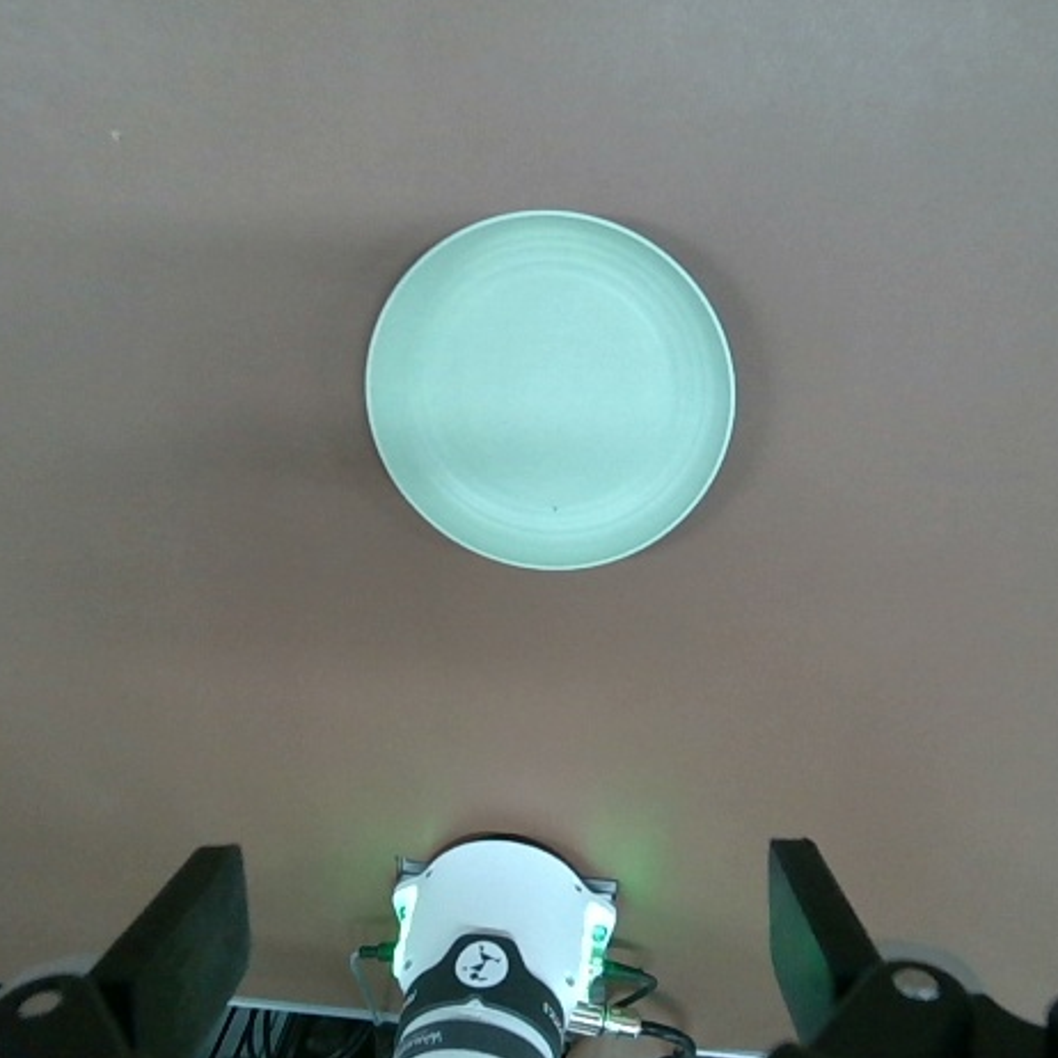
the green plate width across:
22.2 cm.
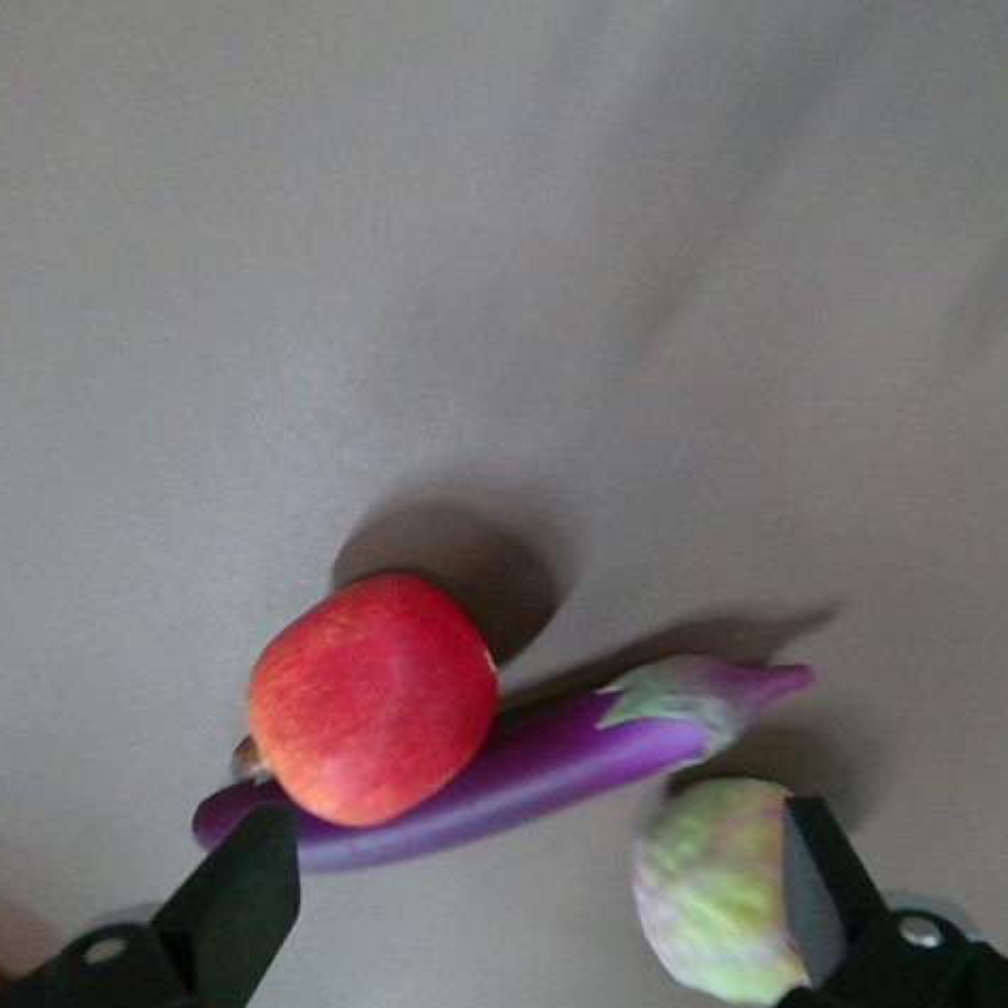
the apple at x=369, y=702 width across:
7.0 cm.
